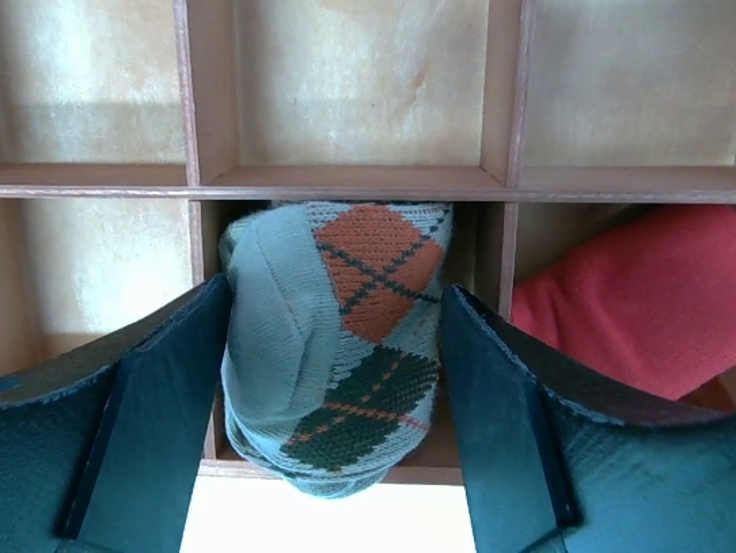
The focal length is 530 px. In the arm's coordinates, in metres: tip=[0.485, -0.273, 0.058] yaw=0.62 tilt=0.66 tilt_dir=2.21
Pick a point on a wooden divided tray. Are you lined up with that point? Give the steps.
Wooden divided tray: pixel (147, 69)
Where the gripper would land, going straight down: (334, 293)
Error right in the image ≈ -0.066 m
Error up in the image ≈ 0.063 m
Image right, in the arm's axes = (cos(yaw), sin(yaw)) = (cos(0.62), sin(0.62)) = (0.814, 0.581)
Image up, in the arm's axes = (-sin(yaw), cos(yaw)) = (-0.581, 0.814)
Move = error right · image right + error up · image up = -0.066 · (0.814, 0.581) + 0.063 · (-0.581, 0.814) = (-0.090, 0.013) m
Target = tip + move = (0.485, -0.273) + (-0.090, 0.013) = (0.395, -0.260) m
Length of the move = √((-0.090)² + 0.013²) = 0.091 m
Lined up (within 0.02 m)? 0.091 ≥ 0.02, so no
